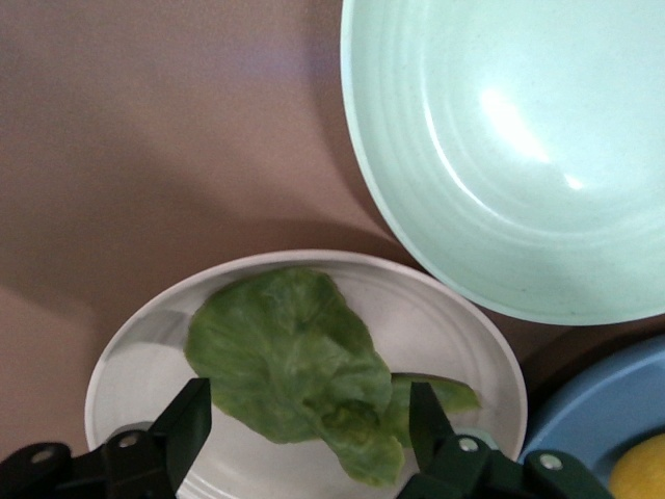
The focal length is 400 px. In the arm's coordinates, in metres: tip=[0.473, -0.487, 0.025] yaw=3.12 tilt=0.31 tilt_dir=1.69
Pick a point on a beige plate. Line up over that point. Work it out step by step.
Beige plate: pixel (456, 333)
Going straight down, the gripper lands at: (310, 396)
Gap right in the image ≈ 0.068 m
Gap up in the image ≈ 0.014 m
Image right, in the arm's axes = (cos(yaw), sin(yaw)) = (cos(3.12), sin(3.12)) = (-1.000, 0.022)
Image up, in the arm's axes = (-sin(yaw), cos(yaw)) = (-0.022, -1.000)
Move = gap right × image right + gap up × image up = 0.068 × (-1.000, 0.022) + 0.014 × (-0.022, -1.000) = (-0.068, -0.013) m
Target = tip + move = (0.473, -0.487) + (-0.068, -0.013) = (0.405, -0.500) m
Distance to move = √((-0.068)² + (-0.013)²) = 0.069 m
Lined up before the move (within 0.02 m)? 0.069 ≥ 0.02, so no
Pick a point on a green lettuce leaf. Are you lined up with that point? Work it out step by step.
Green lettuce leaf: pixel (296, 364)
Going straight down, the gripper lands at: (310, 396)
Gap right in the image ≈ -0.005 m
Gap up in the image ≈ 0.014 m
Image right, in the arm's axes = (cos(yaw), sin(yaw)) = (cos(3.12), sin(3.12)) = (-1.000, 0.022)
Image up, in the arm's axes = (-sin(yaw), cos(yaw)) = (-0.022, -1.000)
Move = gap right × image right + gap up × image up = -0.005 × (-1.000, 0.022) + 0.014 × (-0.022, -1.000) = (0.005, -0.014) m
Target = tip + move = (0.473, -0.487) + (0.005, -0.014) = (0.478, -0.501) m
Distance to move = √(0.005² + (-0.014)²) = 0.015 m
Lined up (within 0.02 m)? 0.015 < 0.02, so yes
